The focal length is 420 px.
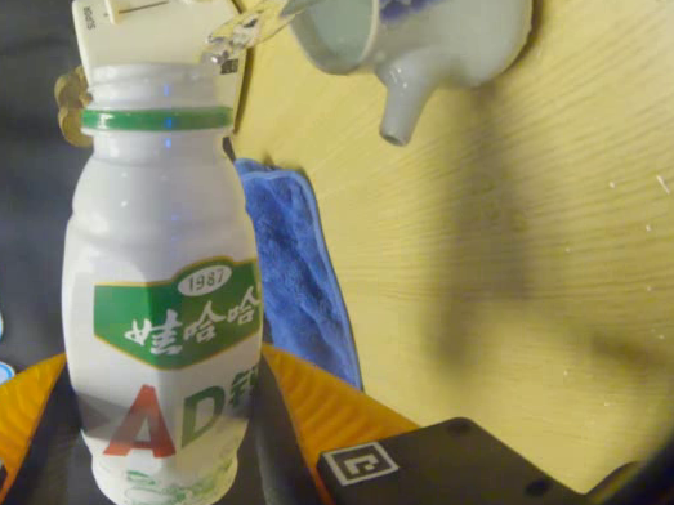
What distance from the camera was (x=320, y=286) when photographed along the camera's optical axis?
39.2 centimetres

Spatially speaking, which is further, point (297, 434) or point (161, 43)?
point (161, 43)

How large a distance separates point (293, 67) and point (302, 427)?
0.330m

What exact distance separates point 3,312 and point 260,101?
44.4cm

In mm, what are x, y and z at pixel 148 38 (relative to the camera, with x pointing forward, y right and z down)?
(278, -149, -212)

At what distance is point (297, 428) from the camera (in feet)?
0.343

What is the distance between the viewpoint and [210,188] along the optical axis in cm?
9.1

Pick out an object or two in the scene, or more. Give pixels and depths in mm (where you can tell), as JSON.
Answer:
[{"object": "desk", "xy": [563, 246]}, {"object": "tipped water bottle", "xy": [161, 273]}, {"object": "white toaster", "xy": [151, 22]}, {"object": "blue cloth", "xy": [291, 273], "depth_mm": 411}]

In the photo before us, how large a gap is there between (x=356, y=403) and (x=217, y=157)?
0.090 m

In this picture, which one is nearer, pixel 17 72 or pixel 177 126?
pixel 177 126

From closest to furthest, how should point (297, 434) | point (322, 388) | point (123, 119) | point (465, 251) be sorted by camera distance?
point (123, 119), point (297, 434), point (322, 388), point (465, 251)

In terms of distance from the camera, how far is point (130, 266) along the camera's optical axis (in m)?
0.081

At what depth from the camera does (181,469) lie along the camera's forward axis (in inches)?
4.52

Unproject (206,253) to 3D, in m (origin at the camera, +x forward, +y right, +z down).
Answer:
(0.090, -0.030, 0.000)

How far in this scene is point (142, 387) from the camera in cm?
9.3

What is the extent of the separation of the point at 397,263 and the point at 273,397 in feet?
0.648

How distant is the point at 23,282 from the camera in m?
0.399

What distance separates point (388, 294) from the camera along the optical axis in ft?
1.058
